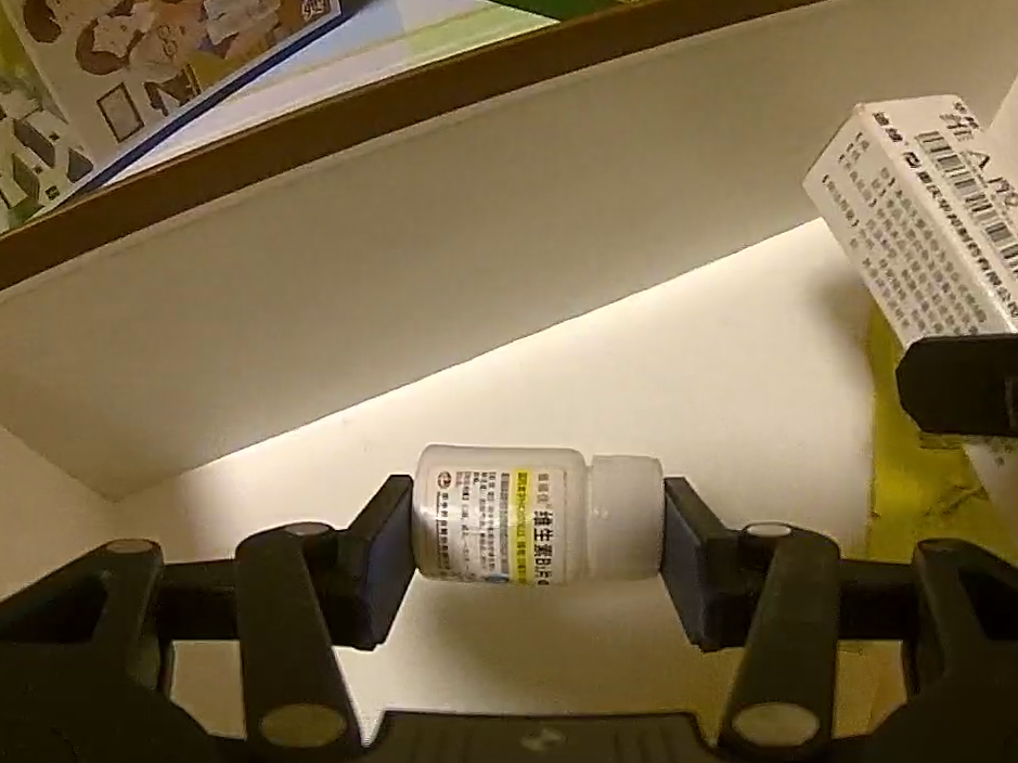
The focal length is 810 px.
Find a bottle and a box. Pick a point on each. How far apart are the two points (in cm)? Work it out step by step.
Bottle: at (539, 517), depth ~ 13.8 cm
Box: at (551, 238), depth ~ 20.6 cm
Offset across the image ~ 5.3 cm
Depth offset = 20.6 - 13.8 = 6.8 cm
Total distance = sqrt(offset across the image**2 + depth offset**2) = sqrt(5.3**2 + 6.8**2) = 8.6 cm
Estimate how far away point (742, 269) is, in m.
0.257
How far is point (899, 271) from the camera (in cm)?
15.5
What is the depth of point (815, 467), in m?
0.225
